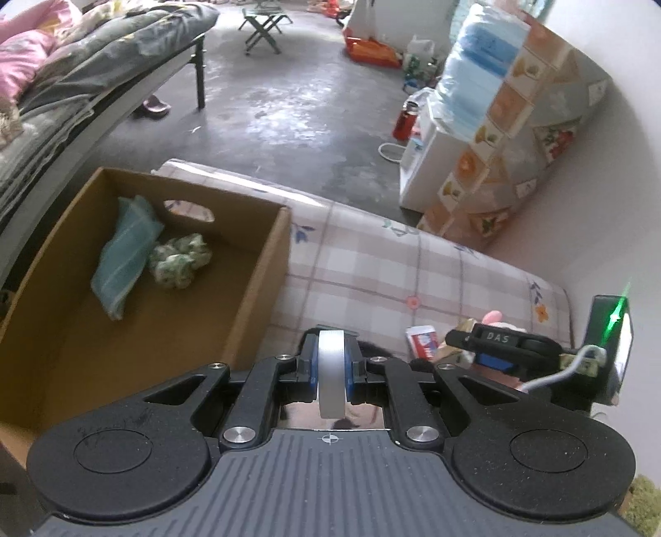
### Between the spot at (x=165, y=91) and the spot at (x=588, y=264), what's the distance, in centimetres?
Roughly 184.5 centimetres in a straight line.

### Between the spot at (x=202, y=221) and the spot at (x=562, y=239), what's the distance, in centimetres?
Roughly 67.0 centimetres in a straight line.

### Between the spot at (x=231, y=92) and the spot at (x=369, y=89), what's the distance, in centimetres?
Roughly 75.3 centimetres in a straight line.

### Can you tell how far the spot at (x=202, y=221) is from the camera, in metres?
Approximately 0.371 metres.

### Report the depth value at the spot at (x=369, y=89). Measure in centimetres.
The depth is 151.7 centimetres.

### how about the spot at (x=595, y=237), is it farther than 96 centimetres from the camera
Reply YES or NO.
NO

